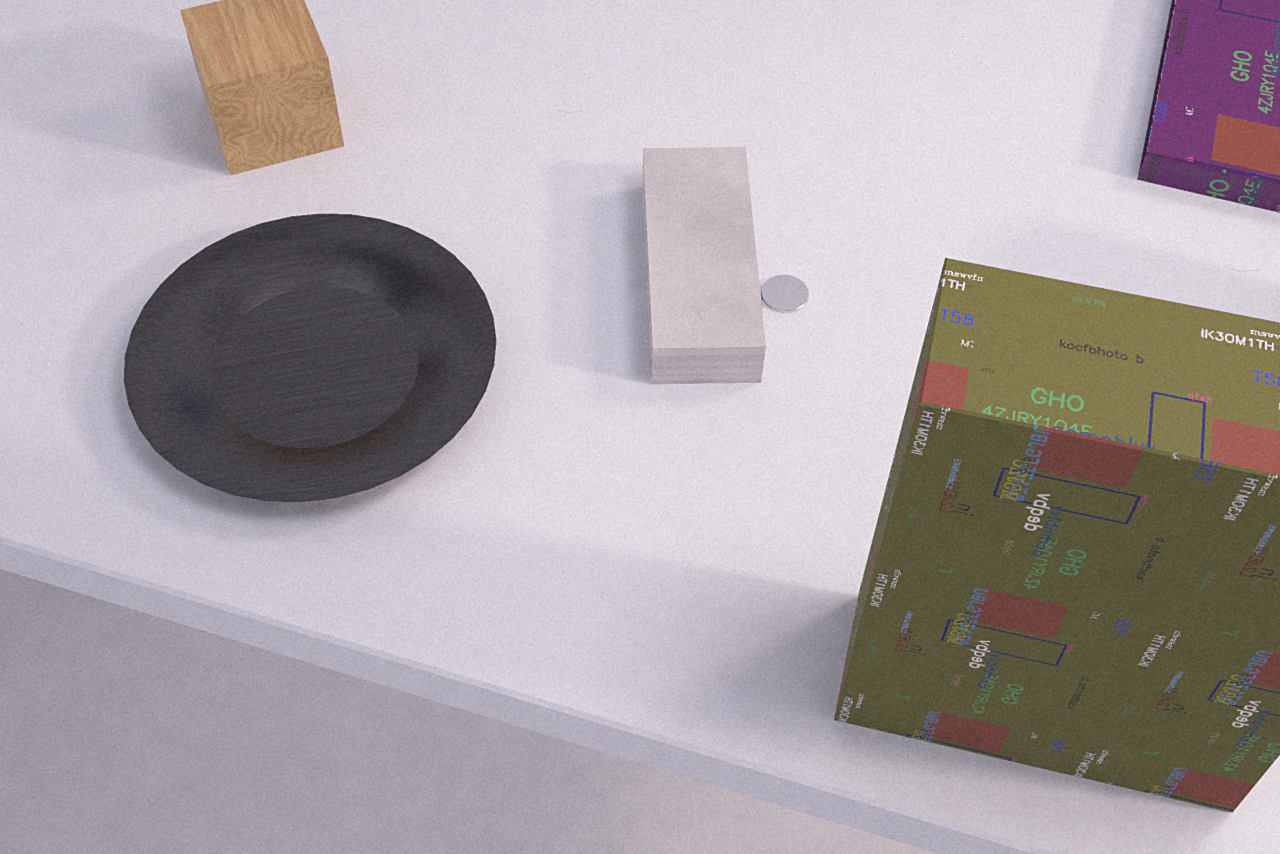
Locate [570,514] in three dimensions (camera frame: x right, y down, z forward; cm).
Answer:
(-3.0, 3.8, 68.6)

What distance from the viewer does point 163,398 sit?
70.3 centimetres

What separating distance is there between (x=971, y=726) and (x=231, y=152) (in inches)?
17.80

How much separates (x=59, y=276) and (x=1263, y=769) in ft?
1.871

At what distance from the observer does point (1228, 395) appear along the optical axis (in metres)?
0.464

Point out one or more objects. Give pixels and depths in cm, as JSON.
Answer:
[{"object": "plate", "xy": [310, 357], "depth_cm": 72.9}, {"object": "block", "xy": [701, 267], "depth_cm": 73.6}]

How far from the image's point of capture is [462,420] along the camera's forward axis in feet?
2.280

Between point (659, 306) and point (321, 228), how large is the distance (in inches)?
6.74

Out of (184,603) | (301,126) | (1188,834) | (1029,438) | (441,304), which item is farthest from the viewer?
(301,126)

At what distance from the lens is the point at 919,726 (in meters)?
0.618

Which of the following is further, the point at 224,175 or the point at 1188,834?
the point at 224,175

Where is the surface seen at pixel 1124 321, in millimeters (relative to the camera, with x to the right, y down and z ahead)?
(146, -32, 480)

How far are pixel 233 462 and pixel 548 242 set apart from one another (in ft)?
0.630

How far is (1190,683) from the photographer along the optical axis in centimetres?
54.5

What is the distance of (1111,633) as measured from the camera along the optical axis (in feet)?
1.747

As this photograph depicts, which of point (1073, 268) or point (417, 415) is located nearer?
point (417, 415)

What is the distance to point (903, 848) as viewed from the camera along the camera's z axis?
1391 millimetres

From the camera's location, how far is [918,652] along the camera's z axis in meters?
0.573
